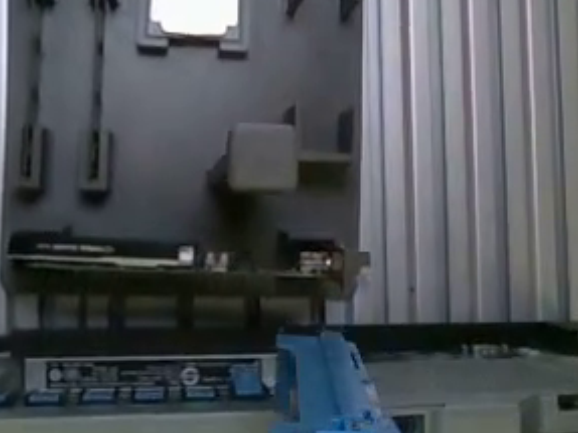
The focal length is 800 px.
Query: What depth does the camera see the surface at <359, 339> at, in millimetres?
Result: That's 465mm.
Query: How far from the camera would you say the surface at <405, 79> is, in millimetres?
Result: It's 501mm away.
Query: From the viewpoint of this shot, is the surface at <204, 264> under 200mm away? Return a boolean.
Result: false
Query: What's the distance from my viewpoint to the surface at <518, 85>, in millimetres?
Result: About 510mm from the camera.
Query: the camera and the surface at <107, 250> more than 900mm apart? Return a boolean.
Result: false
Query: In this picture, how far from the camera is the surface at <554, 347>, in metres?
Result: About 0.464m.
